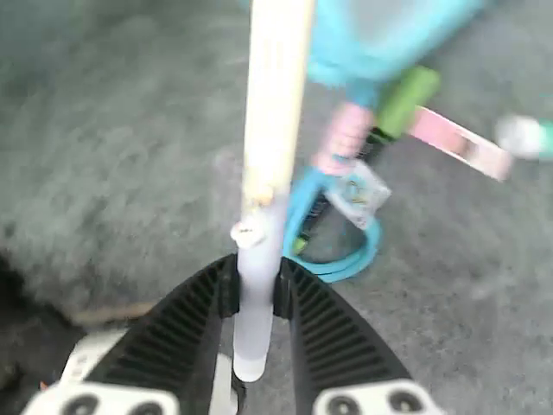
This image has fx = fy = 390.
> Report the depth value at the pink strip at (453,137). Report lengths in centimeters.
21 centimeters
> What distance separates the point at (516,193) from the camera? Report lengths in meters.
0.24 meters
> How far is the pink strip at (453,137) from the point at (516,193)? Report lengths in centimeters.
6 centimeters
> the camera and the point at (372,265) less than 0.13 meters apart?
no
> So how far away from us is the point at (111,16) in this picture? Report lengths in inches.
8 inches
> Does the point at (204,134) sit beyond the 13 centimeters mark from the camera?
yes
